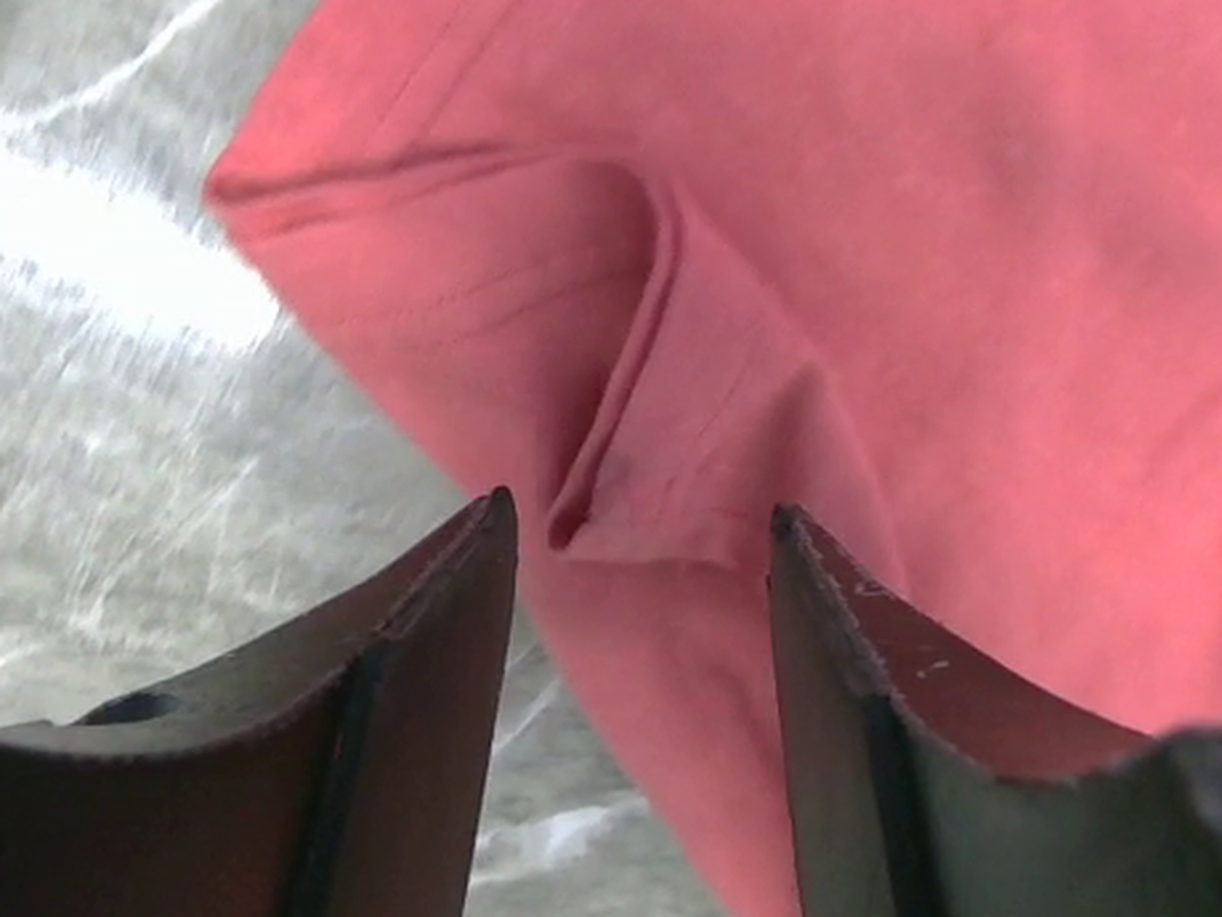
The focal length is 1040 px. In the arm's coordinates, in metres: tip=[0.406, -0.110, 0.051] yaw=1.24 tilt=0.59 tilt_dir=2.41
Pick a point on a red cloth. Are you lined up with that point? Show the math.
Red cloth: at (994, 160)
Going straight down, the gripper lands at: (603, 443)
Error right in the image ≈ 0.070 m
Error up in the image ≈ 0.045 m
Image right, in the arm's axes = (cos(yaw), sin(yaw)) = (cos(1.24), sin(1.24)) = (0.325, 0.946)
Image up, in the arm's axes = (-sin(yaw), cos(yaw)) = (-0.946, 0.325)
Move = error right × image right + error up × image up = 0.070 × (0.325, 0.946) + 0.045 × (-0.946, 0.325) = (-0.020, 0.081) m
Target = tip + move = (0.406, -0.110) + (-0.020, 0.081) = (0.386, -0.029) m
Distance to move = √((-0.020)² + 0.081²) = 0.083 m
Lined up (within 0.02 m)? 0.083 ≥ 0.02, so no
